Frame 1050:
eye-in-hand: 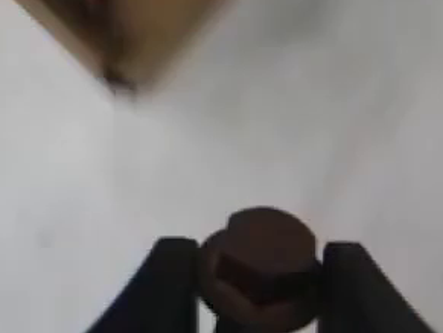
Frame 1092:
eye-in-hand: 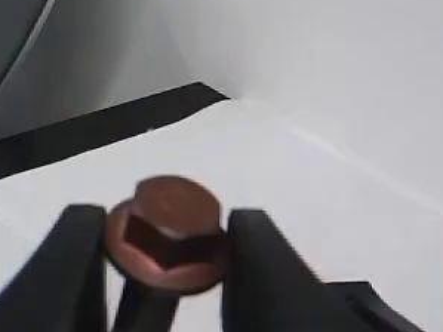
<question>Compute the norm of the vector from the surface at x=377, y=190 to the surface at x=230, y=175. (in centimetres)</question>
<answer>It comes to 15.7cm.</answer>
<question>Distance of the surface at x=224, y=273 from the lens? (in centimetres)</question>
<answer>That's 11.1cm.</answer>
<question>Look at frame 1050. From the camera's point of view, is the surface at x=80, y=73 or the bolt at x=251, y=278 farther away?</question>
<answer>The surface at x=80, y=73, it's more distant.</answer>
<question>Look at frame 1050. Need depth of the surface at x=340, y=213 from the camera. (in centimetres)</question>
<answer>Around 25.8cm.</answer>
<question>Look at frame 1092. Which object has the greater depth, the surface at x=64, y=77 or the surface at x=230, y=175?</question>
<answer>My answer is the surface at x=64, y=77.</answer>
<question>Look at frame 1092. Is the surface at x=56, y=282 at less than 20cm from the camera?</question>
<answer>Yep.</answer>
